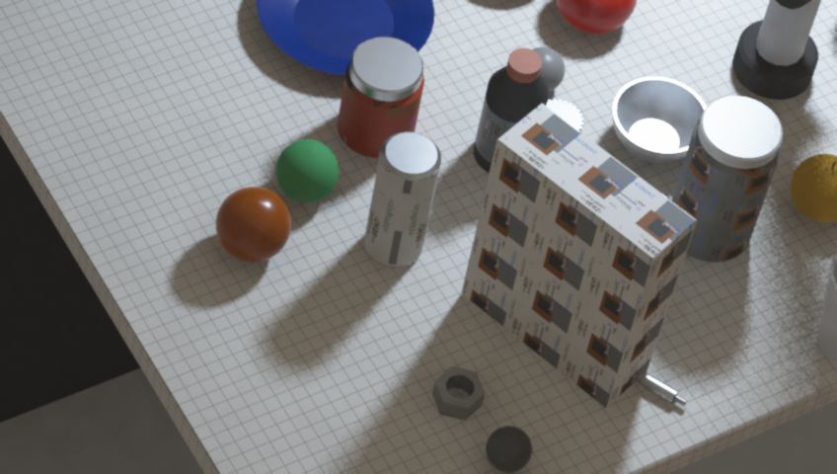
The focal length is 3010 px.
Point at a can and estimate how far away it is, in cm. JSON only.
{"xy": [402, 198], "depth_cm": 259.8}
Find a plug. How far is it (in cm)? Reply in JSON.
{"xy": [660, 388], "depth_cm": 262.3}
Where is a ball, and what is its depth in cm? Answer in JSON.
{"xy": [307, 171], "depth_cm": 266.9}
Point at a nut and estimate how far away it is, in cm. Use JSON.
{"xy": [461, 382], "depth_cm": 260.3}
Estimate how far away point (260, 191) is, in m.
2.63
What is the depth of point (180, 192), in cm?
270.1
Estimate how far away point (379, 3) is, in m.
2.86
